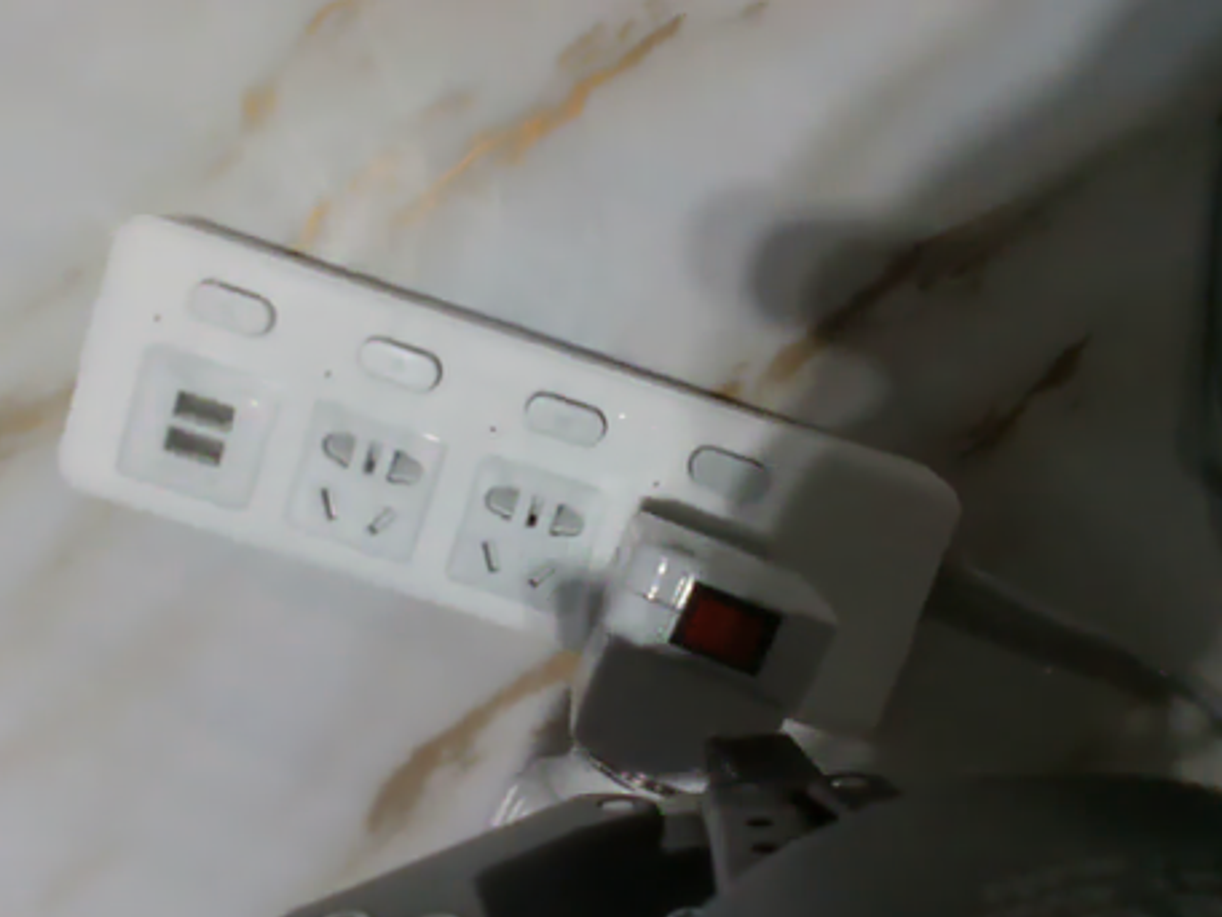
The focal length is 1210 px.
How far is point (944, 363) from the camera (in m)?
0.322
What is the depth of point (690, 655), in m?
0.239
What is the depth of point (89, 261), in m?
0.320
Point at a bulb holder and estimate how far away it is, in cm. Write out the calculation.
Position in the image: (746, 631)
Edges: (599, 627), (803, 702)
Apparent size = √((803 - 599)² + (702 - 627)²) = 217 px
Actual size ≈ 4.3 cm
Distance from the camera = focal length × actual size / apparent size = 1210 × 4.3 / 217 = 24.0 cm
